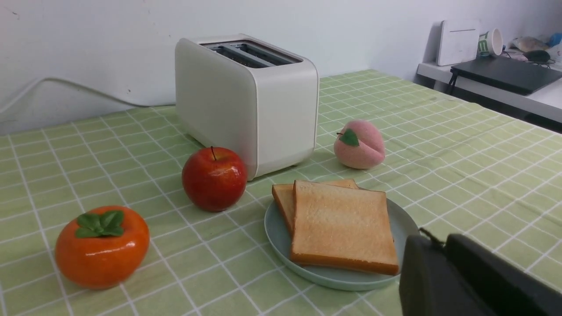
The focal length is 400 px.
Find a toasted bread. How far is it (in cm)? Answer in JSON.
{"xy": [342, 236], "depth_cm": 42.4}
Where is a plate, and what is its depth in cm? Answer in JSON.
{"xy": [340, 279], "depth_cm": 40.7}
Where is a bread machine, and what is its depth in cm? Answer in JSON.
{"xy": [246, 82], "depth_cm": 48.9}
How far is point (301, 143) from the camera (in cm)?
57.6
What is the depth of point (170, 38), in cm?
75.9
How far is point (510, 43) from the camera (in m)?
1.605
